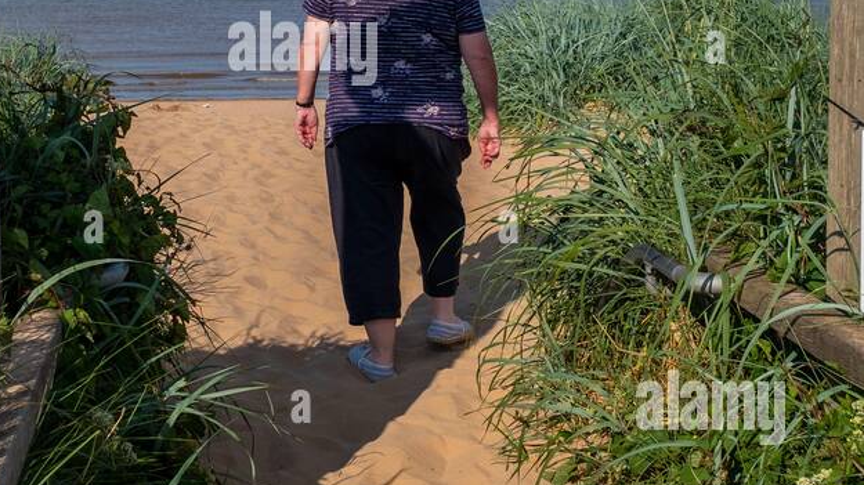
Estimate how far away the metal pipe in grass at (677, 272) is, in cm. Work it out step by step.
Opposite edges: (628, 254), (723, 294)
Actual span ≈ 31.9 cm
Span in the image = √((723 − 628)² + (294 − 254)²) = 103 px
Focal length ≈ 1410 px
Depth = focal length × actual span ÷ span in the image = 1410 × 31.9 ÷ 103 = 436.7 cm
